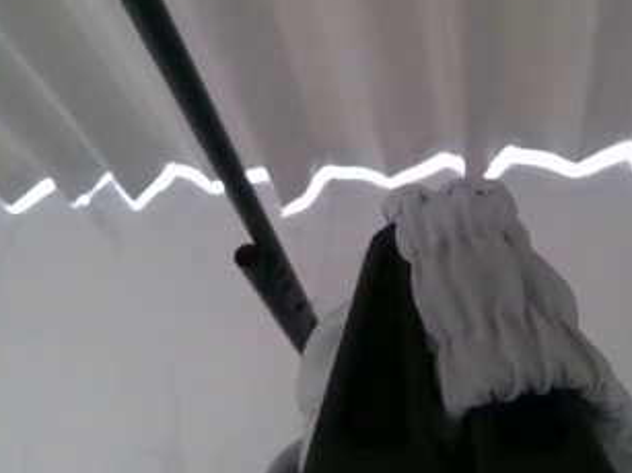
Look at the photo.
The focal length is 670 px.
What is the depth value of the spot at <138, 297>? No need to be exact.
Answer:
151 cm
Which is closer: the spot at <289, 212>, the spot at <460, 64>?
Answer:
the spot at <460, 64>
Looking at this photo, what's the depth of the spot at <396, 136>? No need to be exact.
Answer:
140 cm
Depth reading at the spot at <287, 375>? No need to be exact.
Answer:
133 cm
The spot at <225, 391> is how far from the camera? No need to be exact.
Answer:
135 cm
